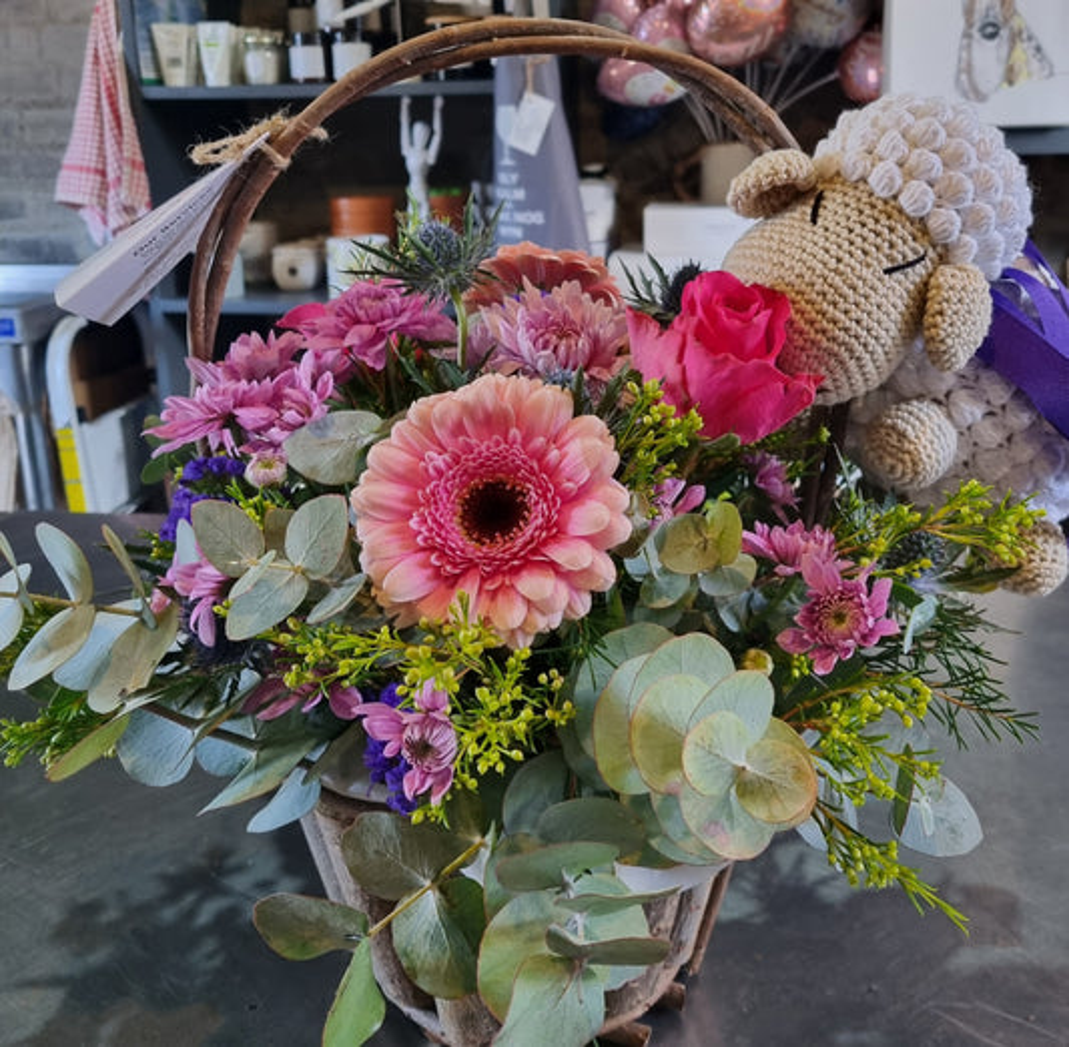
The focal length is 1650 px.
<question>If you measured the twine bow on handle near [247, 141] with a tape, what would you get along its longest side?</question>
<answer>5.4cm</answer>
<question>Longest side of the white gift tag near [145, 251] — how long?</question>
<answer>9.7cm</answer>
